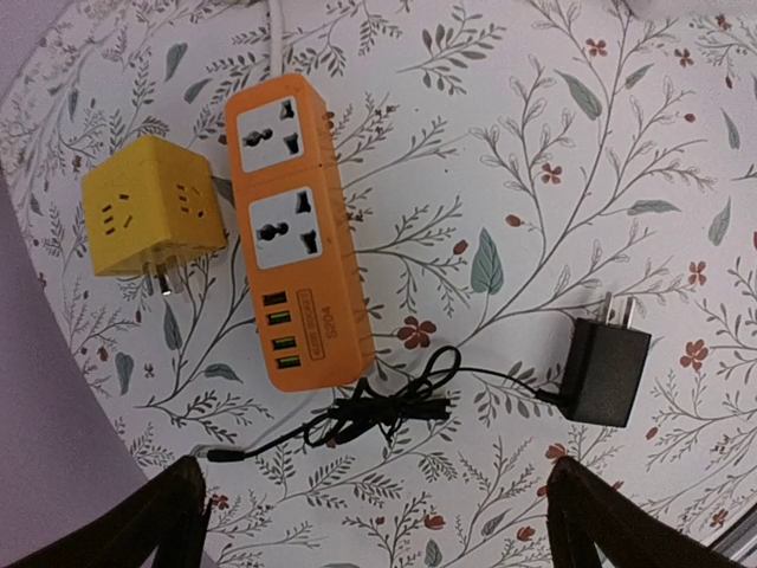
Starting at the yellow plastic cube adapter at pixel (154, 219) and applying the offset to the orange rectangular power strip at pixel (314, 328) twice, on which side of the orange rectangular power strip at pixel (314, 328) do you land, left or right?
Right.

Ranking the objects by how close they appear to the image's bottom edge, closest first, does the yellow plastic cube adapter at pixel (154, 219) rank above the orange rectangular power strip at pixel (314, 328)?
No.

Suppose the orange rectangular power strip at pixel (314, 328) is dragged straight away from the yellow plastic cube adapter at pixel (154, 219). Which way does it move in the camera's view, left or right?
Right.

In image coordinates where y increases downward, which object has the bigger y value: the yellow plastic cube adapter at pixel (154, 219) or the orange rectangular power strip at pixel (314, 328)?
The orange rectangular power strip.

